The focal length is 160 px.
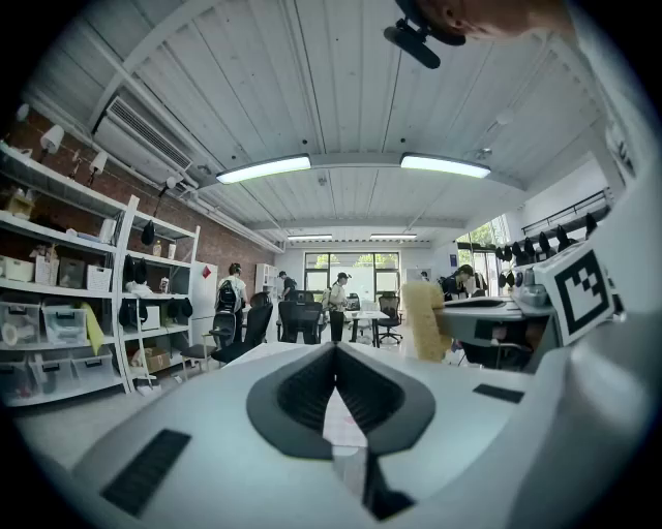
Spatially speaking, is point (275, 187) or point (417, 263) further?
point (417, 263)

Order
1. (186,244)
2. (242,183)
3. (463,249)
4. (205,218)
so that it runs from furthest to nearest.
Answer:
(463,249), (205,218), (242,183), (186,244)

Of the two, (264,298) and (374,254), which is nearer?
(264,298)

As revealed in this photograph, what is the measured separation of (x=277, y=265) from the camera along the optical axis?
4758 mm

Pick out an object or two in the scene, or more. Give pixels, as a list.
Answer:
- sponge (424, 320)

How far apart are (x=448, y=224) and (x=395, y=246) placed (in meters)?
1.622

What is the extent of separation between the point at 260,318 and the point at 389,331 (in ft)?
9.297

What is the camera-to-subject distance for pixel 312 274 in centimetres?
461.2

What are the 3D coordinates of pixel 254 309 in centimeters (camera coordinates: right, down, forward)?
(-70.1, 43.1, 137.3)

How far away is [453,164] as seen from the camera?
1.227 metres

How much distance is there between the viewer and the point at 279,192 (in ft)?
8.540

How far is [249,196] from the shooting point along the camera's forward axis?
103.49 inches

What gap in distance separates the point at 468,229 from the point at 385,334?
321.3cm

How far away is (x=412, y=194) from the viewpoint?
2.464 metres

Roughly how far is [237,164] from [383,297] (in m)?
3.778

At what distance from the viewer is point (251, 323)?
1346 mm

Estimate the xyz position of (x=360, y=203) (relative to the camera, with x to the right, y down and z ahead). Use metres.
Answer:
(0.630, -1.216, 2.918)

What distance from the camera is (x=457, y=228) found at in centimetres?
312.7
